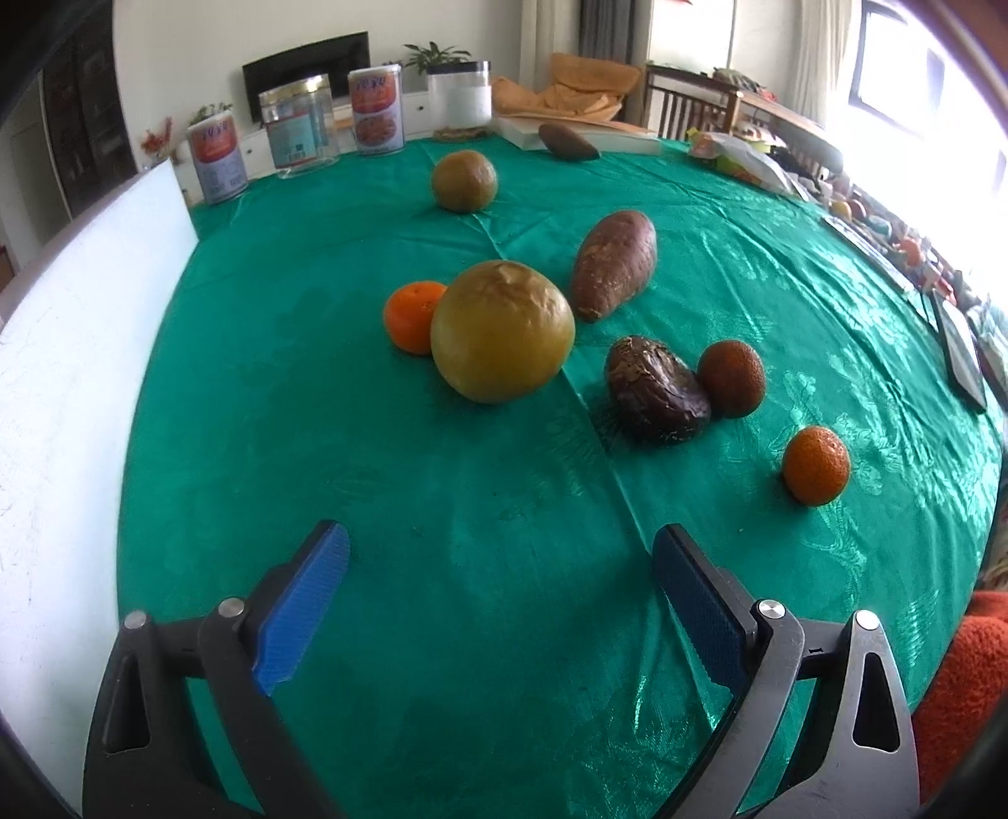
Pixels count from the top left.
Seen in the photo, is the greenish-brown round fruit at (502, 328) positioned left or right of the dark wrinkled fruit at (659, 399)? left
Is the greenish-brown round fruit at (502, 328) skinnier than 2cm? No.
